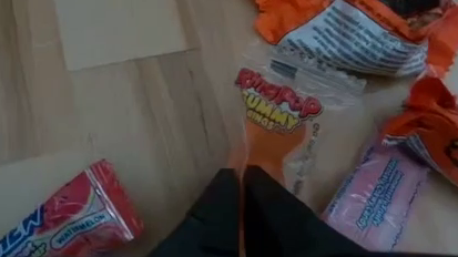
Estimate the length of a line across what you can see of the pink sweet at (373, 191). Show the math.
Real span ≈ 2.1 cm
Edges: (349, 176), (408, 214)
Apparent span = √((408 - 349)² + (214 - 176)²) = 70 px
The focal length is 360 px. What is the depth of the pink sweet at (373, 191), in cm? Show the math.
Distance = focal length · real span / apparent span = 360 · 2.1 / 70 = 10.8 cm
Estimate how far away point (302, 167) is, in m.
0.12
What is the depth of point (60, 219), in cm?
9.7
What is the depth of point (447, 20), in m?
0.12
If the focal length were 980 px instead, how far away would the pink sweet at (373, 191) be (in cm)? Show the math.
Distance = focal length · real span / apparent span = 980 · 2.1 / 70 = 29.4 cm
